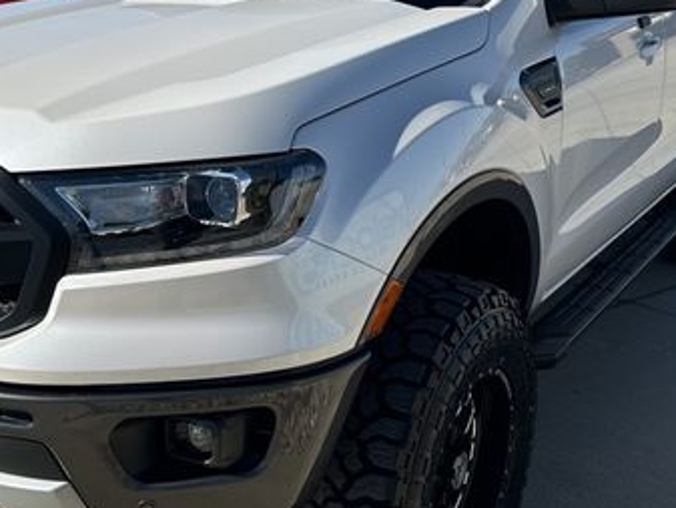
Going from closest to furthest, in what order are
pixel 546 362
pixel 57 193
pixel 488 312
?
pixel 57 193, pixel 488 312, pixel 546 362

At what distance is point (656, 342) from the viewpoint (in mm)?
4240

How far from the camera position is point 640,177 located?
3707mm

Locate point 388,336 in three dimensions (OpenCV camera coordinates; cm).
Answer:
(10, 17, 207)

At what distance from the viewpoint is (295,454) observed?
186 centimetres

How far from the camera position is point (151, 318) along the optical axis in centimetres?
174

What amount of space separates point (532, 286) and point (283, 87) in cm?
116

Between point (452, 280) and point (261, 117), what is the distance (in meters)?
0.67

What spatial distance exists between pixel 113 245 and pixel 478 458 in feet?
3.84

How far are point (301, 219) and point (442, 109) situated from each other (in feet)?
1.73

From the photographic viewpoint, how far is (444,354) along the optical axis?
2.06m

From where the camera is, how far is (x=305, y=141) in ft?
6.00

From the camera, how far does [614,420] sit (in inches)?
140

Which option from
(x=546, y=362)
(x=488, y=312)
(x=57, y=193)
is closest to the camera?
(x=57, y=193)

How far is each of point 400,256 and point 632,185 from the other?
1879 millimetres

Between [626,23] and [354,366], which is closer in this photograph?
[354,366]

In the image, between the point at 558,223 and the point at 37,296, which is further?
the point at 558,223

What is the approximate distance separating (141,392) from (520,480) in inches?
47.1

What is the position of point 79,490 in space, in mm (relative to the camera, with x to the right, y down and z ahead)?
(-473, 433, 1801)

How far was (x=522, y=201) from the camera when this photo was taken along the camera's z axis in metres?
2.54

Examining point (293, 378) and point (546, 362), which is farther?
point (546, 362)

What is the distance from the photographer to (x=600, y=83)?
307cm

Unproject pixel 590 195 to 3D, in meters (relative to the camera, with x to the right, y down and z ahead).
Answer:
(0.78, -0.18, 3.17)
